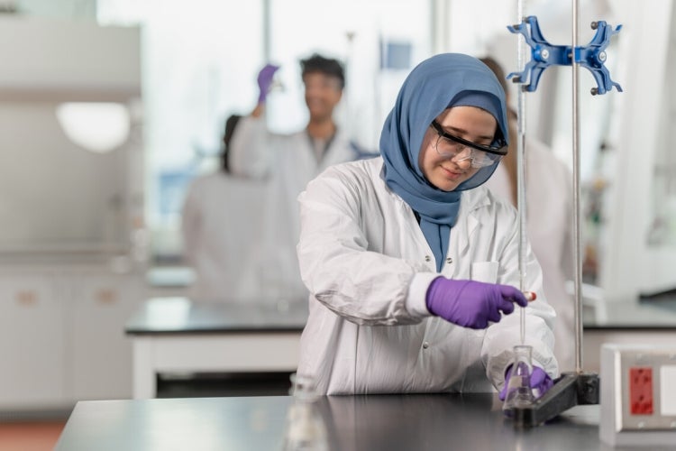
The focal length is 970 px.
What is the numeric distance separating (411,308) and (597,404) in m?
0.45

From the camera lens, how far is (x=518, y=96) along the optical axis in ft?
5.60

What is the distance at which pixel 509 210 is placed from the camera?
6.68 ft

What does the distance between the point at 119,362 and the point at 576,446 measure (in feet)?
14.1

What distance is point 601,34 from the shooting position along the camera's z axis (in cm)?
173

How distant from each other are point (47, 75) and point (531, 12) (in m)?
2.72

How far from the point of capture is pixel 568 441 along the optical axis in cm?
155

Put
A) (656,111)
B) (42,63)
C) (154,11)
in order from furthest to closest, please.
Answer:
(154,11) → (42,63) → (656,111)

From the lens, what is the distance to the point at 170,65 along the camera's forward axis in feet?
22.1

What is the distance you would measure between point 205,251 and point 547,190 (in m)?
2.29

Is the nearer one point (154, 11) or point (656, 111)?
point (656, 111)

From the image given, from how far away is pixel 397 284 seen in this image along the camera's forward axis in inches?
63.0

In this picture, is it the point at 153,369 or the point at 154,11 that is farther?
the point at 154,11

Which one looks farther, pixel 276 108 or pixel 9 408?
pixel 276 108

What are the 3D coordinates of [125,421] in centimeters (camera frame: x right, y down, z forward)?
(-37, 34, 169)

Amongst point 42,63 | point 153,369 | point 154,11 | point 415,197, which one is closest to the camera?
point 415,197

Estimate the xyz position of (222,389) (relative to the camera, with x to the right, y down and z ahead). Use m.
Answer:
(-0.43, 0.60, 3.59)

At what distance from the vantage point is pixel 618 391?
150cm

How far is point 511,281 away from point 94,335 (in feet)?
12.9

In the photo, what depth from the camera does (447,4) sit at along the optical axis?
7090mm

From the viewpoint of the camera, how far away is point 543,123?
464 centimetres

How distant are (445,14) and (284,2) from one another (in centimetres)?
119

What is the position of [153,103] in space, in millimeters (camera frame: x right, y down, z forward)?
(-1282, -849, 6762)
